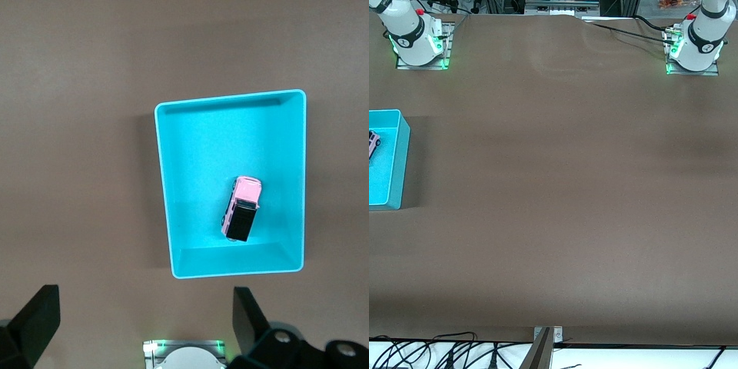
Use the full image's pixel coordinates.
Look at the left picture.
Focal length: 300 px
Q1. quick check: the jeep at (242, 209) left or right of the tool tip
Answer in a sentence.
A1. To line up with the jeep at (242, 209), the gripper must shift right.

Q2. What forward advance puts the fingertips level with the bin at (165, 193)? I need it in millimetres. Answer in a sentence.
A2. To be level with the bin at (165, 193), the gripper must still advance 347 mm.

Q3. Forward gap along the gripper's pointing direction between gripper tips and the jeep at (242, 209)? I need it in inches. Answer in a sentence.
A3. Along the tool axis, the jeep at (242, 209) sits beyond the tool tip by 15.5 in.

